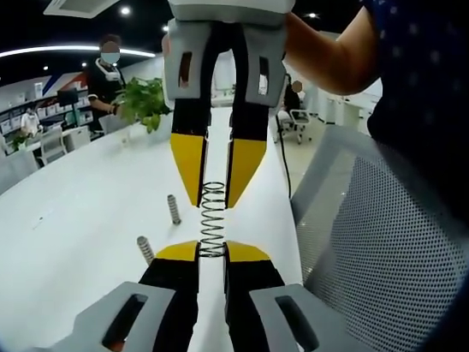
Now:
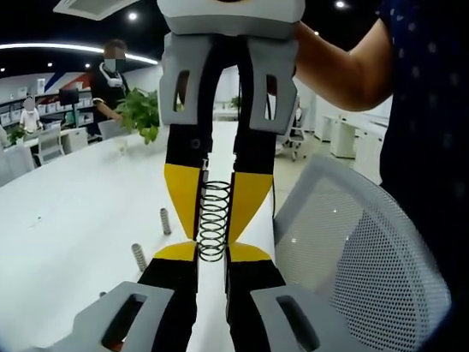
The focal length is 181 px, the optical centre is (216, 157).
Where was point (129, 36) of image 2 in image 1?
[123, 31]
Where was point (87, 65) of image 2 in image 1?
[84, 64]
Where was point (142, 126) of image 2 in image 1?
[143, 115]
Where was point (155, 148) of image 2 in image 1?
[158, 137]
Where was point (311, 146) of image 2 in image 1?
[315, 128]
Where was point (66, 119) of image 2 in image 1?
[66, 120]
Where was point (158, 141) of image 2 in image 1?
[161, 129]
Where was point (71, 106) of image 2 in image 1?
[71, 106]
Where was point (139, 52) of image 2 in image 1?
[134, 46]
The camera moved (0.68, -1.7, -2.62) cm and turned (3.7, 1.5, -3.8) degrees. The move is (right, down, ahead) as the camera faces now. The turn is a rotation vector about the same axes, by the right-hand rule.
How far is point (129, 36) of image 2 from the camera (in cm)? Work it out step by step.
Same point in image 1: (123, 31)
Lens distortion: too large to triangulate
Depth by eye ≈ 323.1 cm
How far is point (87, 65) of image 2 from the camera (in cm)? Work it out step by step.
Same point in image 1: (84, 64)
Lens distortion: too large to triangulate
Depth by eye ≈ 375.5 cm
